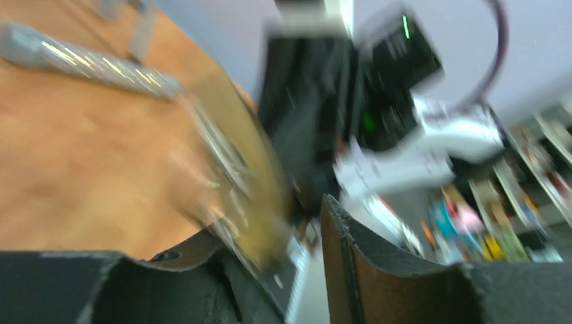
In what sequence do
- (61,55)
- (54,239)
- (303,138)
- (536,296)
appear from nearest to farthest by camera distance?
(536,296) < (303,138) < (54,239) < (61,55)

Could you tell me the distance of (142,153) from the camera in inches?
17.28

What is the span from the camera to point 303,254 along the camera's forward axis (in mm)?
568

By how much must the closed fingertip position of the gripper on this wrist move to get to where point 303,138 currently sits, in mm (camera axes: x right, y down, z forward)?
(10, -35, 47)

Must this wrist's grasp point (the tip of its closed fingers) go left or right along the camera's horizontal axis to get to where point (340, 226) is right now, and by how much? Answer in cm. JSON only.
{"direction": "right", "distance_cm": 1.9}

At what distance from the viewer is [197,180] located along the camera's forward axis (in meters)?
0.485

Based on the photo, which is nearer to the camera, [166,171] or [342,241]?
[342,241]

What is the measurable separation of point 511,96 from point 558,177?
4141 millimetres

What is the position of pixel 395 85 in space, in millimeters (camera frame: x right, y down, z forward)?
(97, -74, 270)

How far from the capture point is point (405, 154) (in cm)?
48.5

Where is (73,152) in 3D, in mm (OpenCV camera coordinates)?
(-282, -16, 372)

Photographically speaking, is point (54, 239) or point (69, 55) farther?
point (69, 55)

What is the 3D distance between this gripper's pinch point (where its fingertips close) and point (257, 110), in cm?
7.7

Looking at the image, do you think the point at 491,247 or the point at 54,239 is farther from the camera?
the point at 491,247

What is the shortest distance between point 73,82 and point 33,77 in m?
0.045

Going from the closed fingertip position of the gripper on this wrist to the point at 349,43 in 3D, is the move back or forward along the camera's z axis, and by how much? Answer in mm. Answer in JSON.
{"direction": "forward", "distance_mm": 53}

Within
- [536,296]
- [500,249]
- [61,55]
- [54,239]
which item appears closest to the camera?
[536,296]

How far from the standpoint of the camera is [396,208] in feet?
10.301

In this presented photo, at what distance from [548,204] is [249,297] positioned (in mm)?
4509

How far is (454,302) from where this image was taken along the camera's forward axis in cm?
4.0

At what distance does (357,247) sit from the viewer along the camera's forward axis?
0.274 ft

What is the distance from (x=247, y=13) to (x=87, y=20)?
31.8 centimetres

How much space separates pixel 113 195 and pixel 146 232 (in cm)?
6.5

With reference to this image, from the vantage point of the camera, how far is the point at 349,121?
22.5 centimetres

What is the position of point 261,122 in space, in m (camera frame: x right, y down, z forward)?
(-0.019, -0.027, 0.189)

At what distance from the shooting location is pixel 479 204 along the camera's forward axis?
13.206ft

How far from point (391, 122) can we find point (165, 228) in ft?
1.076
